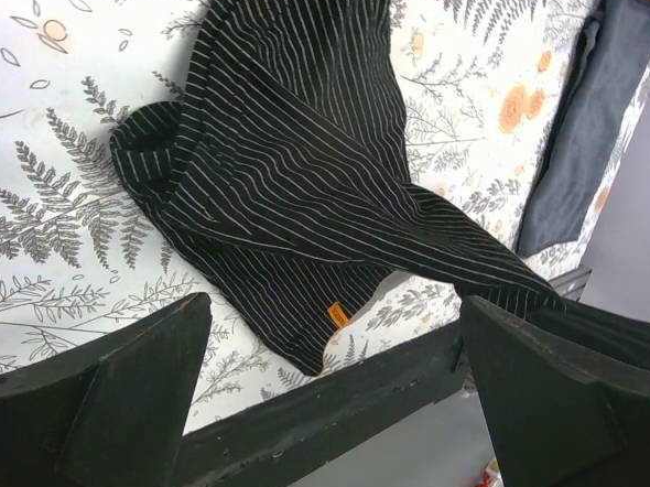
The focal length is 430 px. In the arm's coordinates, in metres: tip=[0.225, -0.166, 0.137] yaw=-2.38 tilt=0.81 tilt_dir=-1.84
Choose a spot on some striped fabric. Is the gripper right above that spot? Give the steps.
Striped fabric: pixel (272, 179)
Where the gripper would land: (242, 242)
Gap right in the picture ≈ 0.029 m
Gap up in the picture ≈ 0.018 m
Picture right, in the arm's axes = (cos(yaw), sin(yaw)) = (cos(-2.38), sin(-2.38)) = (-0.724, -0.690)
Picture up, in the arm's axes = (-sin(yaw), cos(yaw)) = (0.690, -0.724)
Move = gap right × picture right + gap up × picture up = 0.029 × (-0.724, -0.690) + 0.018 × (0.690, -0.724) = (-0.009, -0.033) m
Target = tip + move = (0.225, -0.166) + (-0.009, -0.033) = (0.216, -0.199) m
Length of the move = √((-0.009)² + (-0.033)²) = 0.034 m
Lined up (within 0.02 m)? 0.034 ≥ 0.02, so no
